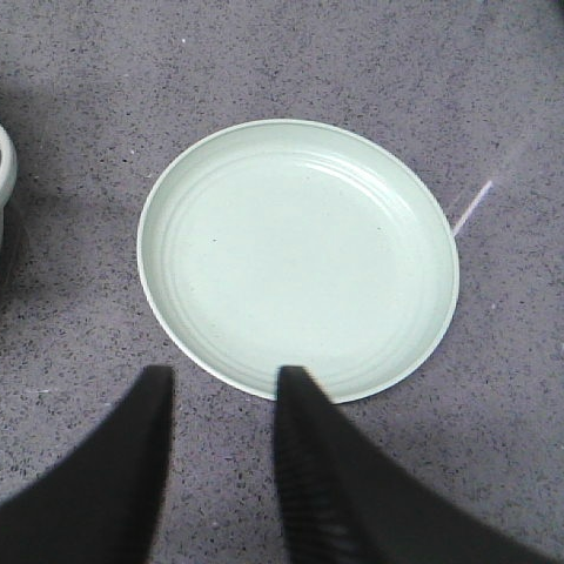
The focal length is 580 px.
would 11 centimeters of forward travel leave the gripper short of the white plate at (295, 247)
Yes

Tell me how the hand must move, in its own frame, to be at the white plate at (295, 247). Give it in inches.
Right 1.9 inches, down 2.3 inches, forward 10.4 inches

